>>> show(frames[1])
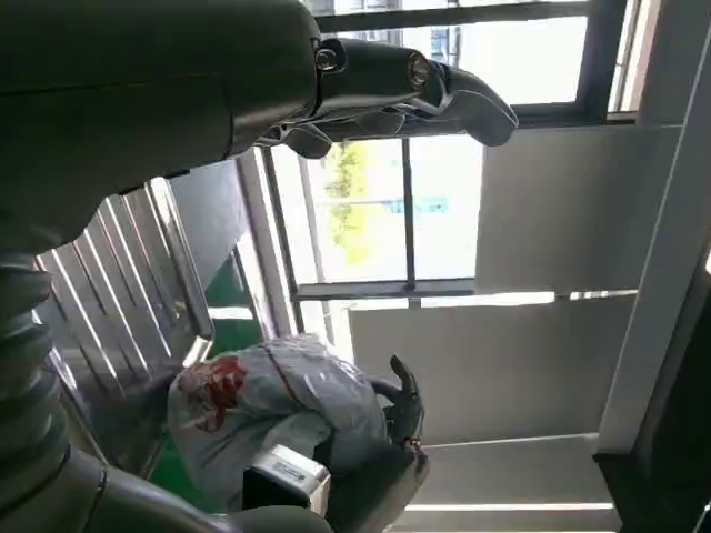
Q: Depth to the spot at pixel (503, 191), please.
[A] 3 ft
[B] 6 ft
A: B
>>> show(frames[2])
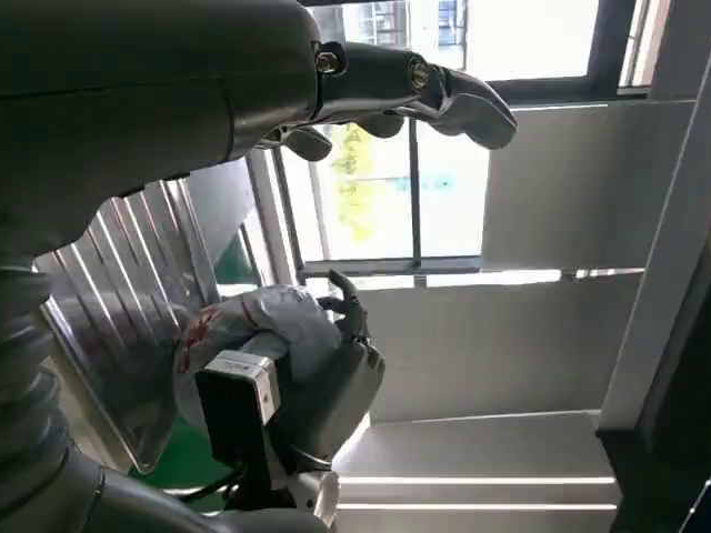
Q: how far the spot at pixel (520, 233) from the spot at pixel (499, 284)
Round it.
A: 1 ft.
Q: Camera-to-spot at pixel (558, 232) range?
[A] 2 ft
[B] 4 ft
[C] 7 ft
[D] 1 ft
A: C
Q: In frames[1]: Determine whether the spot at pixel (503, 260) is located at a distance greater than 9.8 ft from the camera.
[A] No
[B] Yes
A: A
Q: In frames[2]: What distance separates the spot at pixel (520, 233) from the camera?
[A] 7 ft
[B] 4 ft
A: A
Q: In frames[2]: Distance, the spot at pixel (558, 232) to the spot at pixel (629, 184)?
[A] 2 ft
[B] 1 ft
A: B
